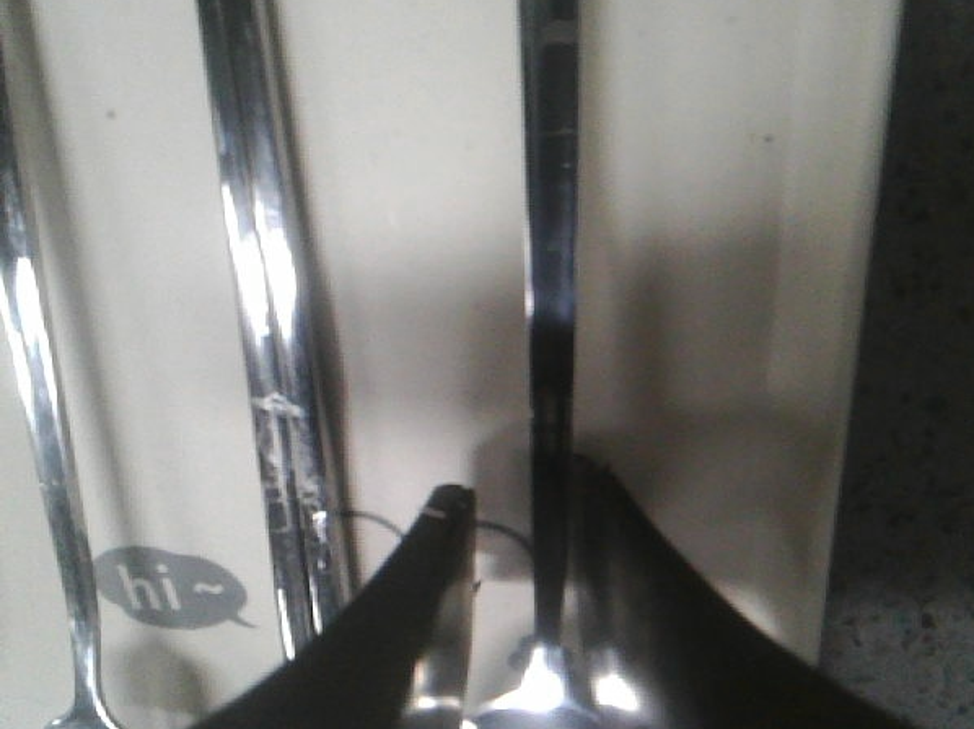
Prompt: find the forward offset of the spoon seen at column 56, row 456 from the fingertips along the gripper's pointing direction
(Unit: cm)
Response: It's 2.6 centimetres.

Prompt: State whether the spoon seen at column 56, row 456 appears left or right of the gripper.
Response: Easy: left.

